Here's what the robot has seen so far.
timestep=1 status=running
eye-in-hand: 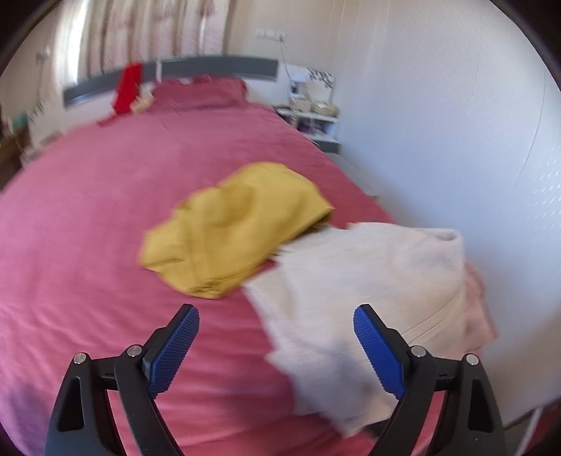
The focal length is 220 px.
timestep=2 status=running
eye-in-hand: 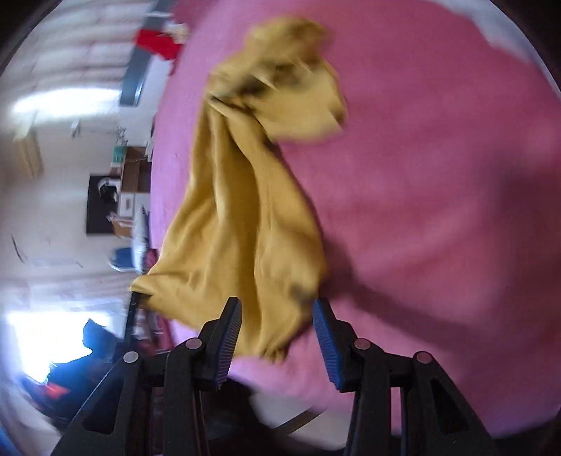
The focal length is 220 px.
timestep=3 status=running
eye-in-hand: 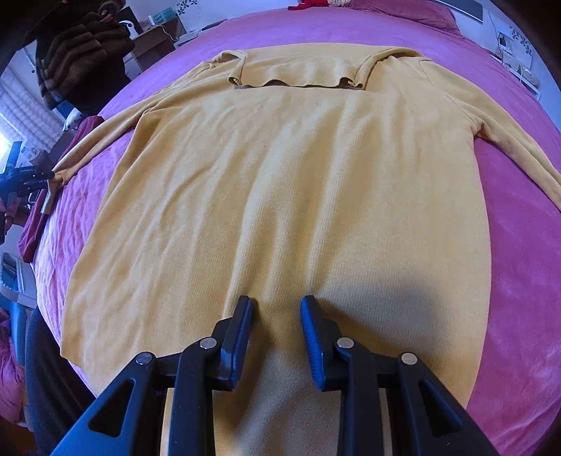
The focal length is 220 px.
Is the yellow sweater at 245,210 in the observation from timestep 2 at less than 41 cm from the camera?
yes
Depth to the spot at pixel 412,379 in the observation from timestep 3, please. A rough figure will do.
5 cm
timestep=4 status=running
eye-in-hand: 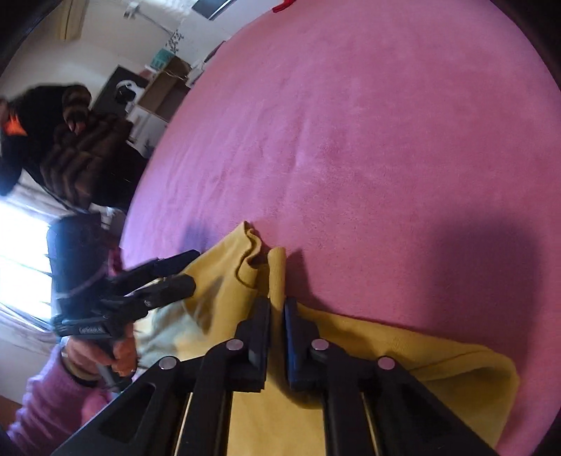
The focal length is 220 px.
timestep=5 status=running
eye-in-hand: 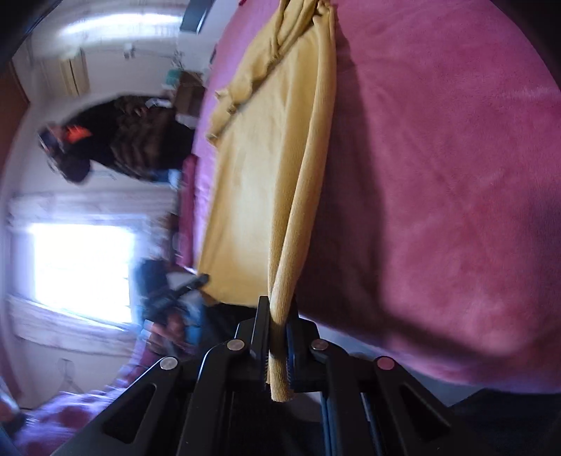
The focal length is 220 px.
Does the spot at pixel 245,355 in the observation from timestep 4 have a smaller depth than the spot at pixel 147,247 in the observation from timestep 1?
yes
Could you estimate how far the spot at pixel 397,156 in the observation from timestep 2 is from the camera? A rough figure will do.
11 cm
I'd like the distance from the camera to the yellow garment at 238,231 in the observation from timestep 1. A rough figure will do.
34 cm
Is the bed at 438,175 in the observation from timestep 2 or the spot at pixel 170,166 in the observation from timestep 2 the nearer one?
the bed at 438,175 in the observation from timestep 2
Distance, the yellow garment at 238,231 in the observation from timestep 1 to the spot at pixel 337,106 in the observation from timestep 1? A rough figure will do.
182 cm
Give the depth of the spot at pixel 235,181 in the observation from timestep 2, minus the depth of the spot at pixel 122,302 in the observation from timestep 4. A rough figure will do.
8 cm
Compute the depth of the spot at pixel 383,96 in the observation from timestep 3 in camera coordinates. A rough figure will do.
17 cm
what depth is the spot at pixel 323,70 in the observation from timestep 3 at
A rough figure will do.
20 cm
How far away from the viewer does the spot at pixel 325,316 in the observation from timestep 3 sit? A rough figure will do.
11 cm
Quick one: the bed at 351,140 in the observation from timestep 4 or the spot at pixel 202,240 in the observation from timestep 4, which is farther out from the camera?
the spot at pixel 202,240 in the observation from timestep 4
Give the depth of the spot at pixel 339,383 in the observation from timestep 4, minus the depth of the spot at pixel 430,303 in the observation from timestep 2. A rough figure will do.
-4 cm
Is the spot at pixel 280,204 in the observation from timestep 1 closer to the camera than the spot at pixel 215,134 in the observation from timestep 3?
no
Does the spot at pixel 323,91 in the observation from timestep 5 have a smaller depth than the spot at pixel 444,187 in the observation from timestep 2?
no
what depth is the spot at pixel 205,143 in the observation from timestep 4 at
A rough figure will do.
35 cm
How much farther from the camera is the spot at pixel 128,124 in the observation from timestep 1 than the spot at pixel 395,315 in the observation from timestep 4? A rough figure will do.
78 cm
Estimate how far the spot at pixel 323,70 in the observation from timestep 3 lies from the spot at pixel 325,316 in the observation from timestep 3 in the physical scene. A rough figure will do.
27 cm
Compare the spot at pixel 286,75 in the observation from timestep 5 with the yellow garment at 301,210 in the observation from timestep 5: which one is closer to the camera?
the yellow garment at 301,210 in the observation from timestep 5
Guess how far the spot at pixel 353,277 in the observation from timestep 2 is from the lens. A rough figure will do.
14 cm
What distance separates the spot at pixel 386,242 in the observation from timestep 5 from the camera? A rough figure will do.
12 cm
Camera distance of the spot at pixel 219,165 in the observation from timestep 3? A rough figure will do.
17 cm
